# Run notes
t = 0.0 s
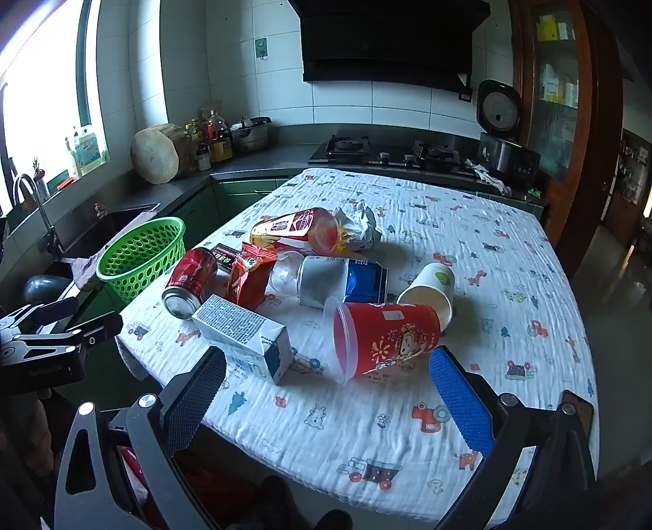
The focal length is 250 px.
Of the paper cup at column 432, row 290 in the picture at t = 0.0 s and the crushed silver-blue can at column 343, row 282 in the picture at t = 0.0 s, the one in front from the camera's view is the paper cup.
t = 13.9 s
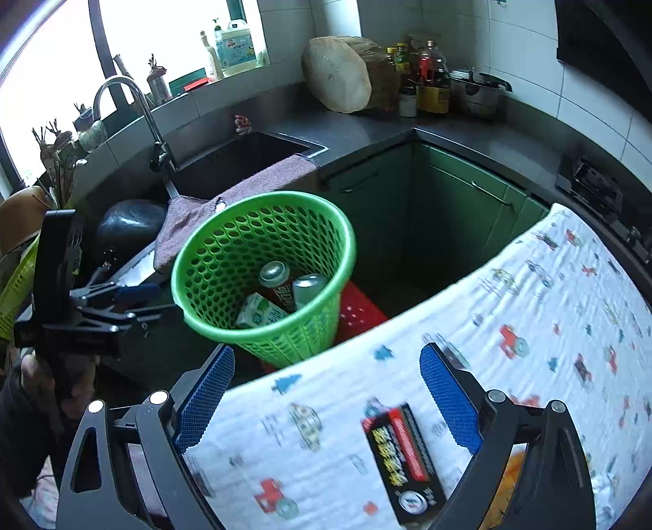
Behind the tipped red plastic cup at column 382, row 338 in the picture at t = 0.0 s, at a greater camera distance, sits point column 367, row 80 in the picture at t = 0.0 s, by 0.78 m.
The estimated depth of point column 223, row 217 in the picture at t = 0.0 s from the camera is 1.12 m.
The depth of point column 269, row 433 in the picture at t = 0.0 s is 0.21 m.
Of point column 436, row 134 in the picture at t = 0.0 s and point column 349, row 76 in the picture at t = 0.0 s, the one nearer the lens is point column 349, row 76 in the picture at t = 0.0 s.
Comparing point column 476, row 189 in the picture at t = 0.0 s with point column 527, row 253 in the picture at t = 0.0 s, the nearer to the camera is point column 527, row 253 in the picture at t = 0.0 s.
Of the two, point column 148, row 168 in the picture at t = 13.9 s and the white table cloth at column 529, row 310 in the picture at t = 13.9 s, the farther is point column 148, row 168 in the picture at t = 13.9 s.
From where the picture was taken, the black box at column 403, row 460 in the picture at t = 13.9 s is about 0.16 m away.
